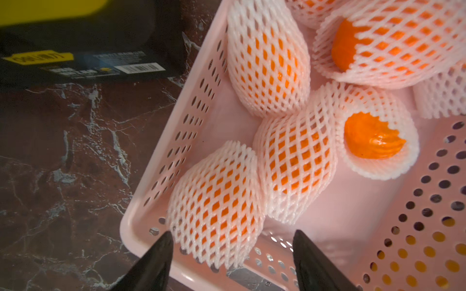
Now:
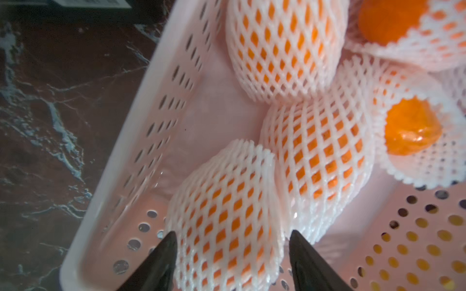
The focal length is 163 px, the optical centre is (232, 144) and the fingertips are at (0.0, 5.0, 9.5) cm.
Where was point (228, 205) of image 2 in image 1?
[220, 185]
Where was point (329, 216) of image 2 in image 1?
[303, 203]
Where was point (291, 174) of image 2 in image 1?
[276, 167]
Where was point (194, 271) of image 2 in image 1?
[196, 232]
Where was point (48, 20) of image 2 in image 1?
[117, 81]
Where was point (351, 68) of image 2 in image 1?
[324, 91]
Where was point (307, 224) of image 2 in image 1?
[285, 207]
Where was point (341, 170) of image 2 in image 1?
[312, 168]
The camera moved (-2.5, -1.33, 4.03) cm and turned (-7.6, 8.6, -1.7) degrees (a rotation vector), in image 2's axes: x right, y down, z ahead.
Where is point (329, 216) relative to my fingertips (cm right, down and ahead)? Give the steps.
Match in image 1: (303, 203)
Lens distortion: small
Corrected for the turn = (303, 203) rotated by (7.6, -8.6, 1.7) degrees = (272, 179)
Parallax in x = 272 - 329 = -57 px
Pixels from centre = 272 - 232 = 40 px
Depth = (focal length · move right - pixels from centre · move ahead) / parallax = (163 · (-2.5) - 40 · 4.03) / (-57) = (-407.5 - 161.2) / (-57) = -568.7 / (-57) = 10.0 cm
Right of the camera ≈ 6.0 cm
Down from the camera ≈ 4.1 cm
From the fingertips = (right, down, depth) - fingertips = (6.0, 4.1, 10.0) - (0.0, 5.0, 9.5) = (6.0, -0.9, 0.5) cm
Is that point where the fingertips would close? no
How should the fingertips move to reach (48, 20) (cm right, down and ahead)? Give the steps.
Match in image 1: (117, 81)
Lens distortion: small
Corrected for the turn = (117, 81) rotated by (7.6, -8.6, 1.7) degrees = (68, 39)
Parallax in x = 68 - 48 = 20 px
Pixels from centre = 68 - 232 = -164 px
Depth = (focal length · move right - pixels from centre · move ahead) / parallax = (163 · (-2.5) - (-164) · 4.03) / 20 = (-407.5 - (-660.92)) / 20 = 253.42 / 20 = 12.7 cm
Right of the camera ≈ -14.3 cm
Down from the camera ≈ -9.1 cm
From the fingertips = (right, down, depth) - fingertips = (-14.3, -9.1, 12.7) - (0.0, 5.0, 9.5) = (-14.3, -14.1, 3.2) cm
Is that point where the fingertips would close? no
